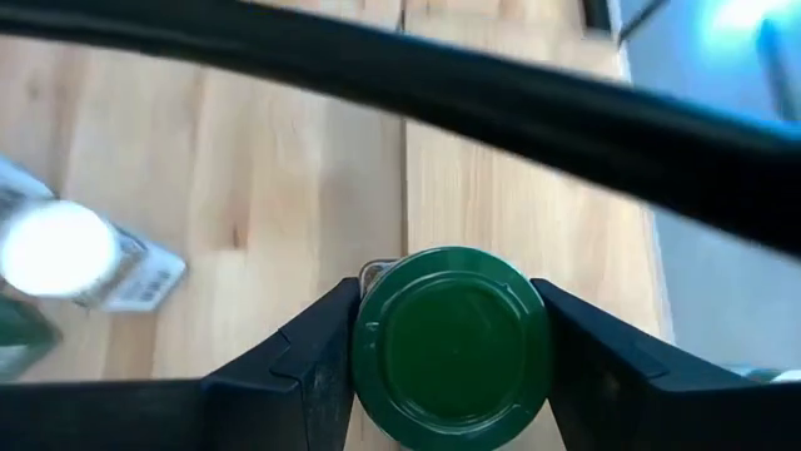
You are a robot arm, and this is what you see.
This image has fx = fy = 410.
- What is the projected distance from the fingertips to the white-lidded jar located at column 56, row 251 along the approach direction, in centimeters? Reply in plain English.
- The approach depth from the fingertips to the white-lidded jar located at column 56, row 251 is about 7.5 centimeters.
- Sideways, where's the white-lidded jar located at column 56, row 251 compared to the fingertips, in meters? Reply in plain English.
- The off-center distance of the white-lidded jar located at column 56, row 251 from the gripper centerline is 0.175 meters left.
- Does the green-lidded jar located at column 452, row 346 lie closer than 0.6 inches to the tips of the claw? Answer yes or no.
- no
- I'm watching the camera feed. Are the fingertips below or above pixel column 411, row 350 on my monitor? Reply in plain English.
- In the camera image, the fingertips are above pixel column 411, row 350.
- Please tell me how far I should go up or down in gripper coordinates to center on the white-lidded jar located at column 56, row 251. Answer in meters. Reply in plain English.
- In the gripper frame, the vertical correction needed to align with the white-lidded jar located at column 56, row 251 is 0.021 meters down.
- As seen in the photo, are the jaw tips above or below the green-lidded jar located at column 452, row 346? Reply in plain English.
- The jaw tips appear above the green-lidded jar located at column 452, row 346 in the photo.
